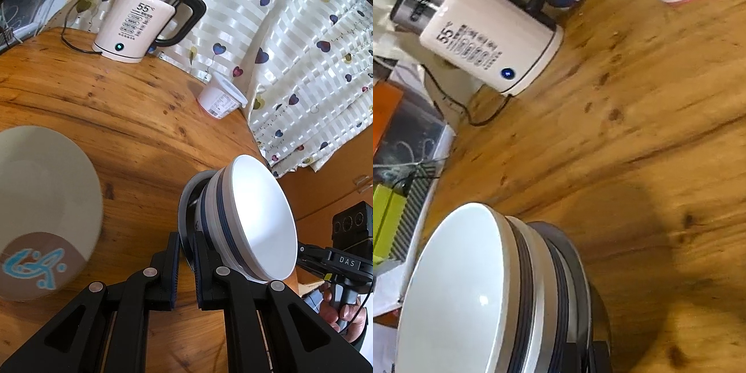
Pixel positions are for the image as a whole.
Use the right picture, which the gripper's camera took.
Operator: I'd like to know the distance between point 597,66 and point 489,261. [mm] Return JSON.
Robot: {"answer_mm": 285}
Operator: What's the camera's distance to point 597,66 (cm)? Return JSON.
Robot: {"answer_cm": 38.1}
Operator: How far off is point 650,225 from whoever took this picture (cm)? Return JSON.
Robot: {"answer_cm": 22.1}
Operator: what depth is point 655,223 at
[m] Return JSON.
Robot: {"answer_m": 0.219}
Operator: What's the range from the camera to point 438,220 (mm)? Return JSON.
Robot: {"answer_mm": 567}
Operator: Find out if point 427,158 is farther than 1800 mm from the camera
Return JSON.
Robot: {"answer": false}
